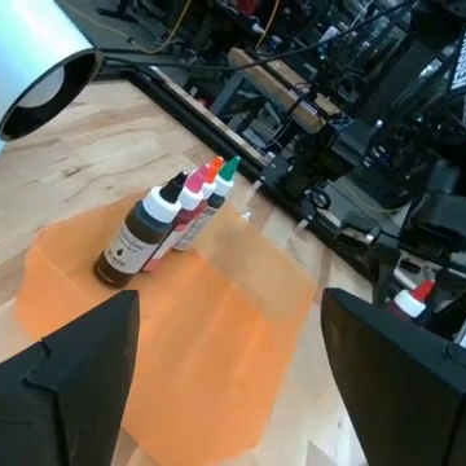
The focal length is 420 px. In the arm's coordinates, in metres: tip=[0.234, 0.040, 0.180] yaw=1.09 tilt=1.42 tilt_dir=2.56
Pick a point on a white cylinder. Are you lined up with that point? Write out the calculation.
White cylinder: at (16, 57)
Spot straight below the gripper: below the picture
Gap right in the picture ≈ -0.134 m
Gap up in the picture ≈ 0.238 m
Picture right, in the arm's axes = (cos(yaw), sin(yaw)) = (cos(1.09), sin(1.09)) = (0.462, 0.887)
Picture up, in the arm's axes = (-sin(yaw), cos(yaw)) = (-0.887, 0.462)
Move = gap right × picture right + gap up × picture up = -0.134 × (0.462, 0.887) + 0.238 × (-0.887, 0.462) = (-0.273, -0.009) m
Target = tip + move = (0.234, 0.040) + (-0.273, -0.009) = (-0.039, 0.031) m
Distance to move = √((-0.273)² + (-0.009)²) = 0.273 m
Lined up (within 0.02 m)? 0.273 ≥ 0.02, so no
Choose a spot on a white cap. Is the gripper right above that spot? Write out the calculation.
White cap: at (162, 211)
Spot straight below the gripper: below the picture
Gap right in the picture ≈ 0.013 m
Gap up in the picture ≈ 0.203 m
Picture right, in the arm's axes = (cos(yaw), sin(yaw)) = (cos(1.09), sin(1.09)) = (0.462, 0.887)
Picture up, in the arm's axes = (-sin(yaw), cos(yaw)) = (-0.887, 0.462)
Move = gap right × picture right + gap up × picture up = 0.013 × (0.462, 0.887) + 0.203 × (-0.887, 0.462) = (-0.174, 0.105) m
Target = tip + move = (0.234, 0.040) + (-0.174, 0.105) = (0.060, 0.145) m
Distance to move = √((-0.174)² + 0.105²) = 0.203 m
Lined up (within 0.02 m)? 0.203 ≥ 0.02, so no
